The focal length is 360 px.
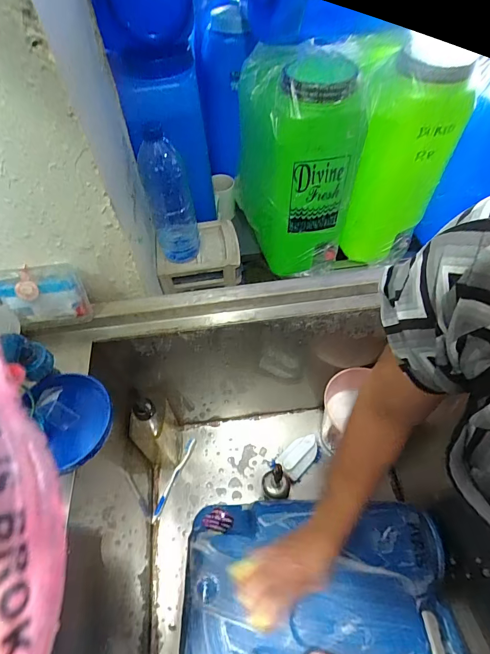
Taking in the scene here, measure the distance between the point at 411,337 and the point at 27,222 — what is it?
44.3 cm

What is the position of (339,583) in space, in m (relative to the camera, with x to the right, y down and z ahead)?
(0.138, 0.374, 0.520)

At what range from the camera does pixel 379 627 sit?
1.614 ft

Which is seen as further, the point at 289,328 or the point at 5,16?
the point at 289,328

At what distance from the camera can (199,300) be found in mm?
526

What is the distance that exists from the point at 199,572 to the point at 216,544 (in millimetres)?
44

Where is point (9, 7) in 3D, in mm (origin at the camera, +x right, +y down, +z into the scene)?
(-179, -242, 271)

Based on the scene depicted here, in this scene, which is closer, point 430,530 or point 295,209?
point 430,530

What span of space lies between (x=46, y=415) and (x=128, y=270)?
0.718 ft

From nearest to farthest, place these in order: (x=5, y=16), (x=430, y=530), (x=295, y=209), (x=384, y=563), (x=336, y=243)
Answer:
(x=5, y=16), (x=384, y=563), (x=430, y=530), (x=295, y=209), (x=336, y=243)

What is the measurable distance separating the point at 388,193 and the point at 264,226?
0.862 ft

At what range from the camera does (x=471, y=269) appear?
0.776 feet

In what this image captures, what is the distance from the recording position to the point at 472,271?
0.773ft

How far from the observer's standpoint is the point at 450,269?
250 millimetres

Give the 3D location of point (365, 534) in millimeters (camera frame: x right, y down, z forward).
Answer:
(188, 324, 557)

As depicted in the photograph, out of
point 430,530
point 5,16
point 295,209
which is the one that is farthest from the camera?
point 295,209

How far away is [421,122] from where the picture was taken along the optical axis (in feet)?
2.046

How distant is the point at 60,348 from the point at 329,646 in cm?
56.3

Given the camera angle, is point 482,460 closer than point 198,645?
Yes

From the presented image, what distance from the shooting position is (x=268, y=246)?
0.790m

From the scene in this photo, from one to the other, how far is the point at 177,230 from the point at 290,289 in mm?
275

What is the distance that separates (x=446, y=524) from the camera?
0.621 m

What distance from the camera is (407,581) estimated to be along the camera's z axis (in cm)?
52.4
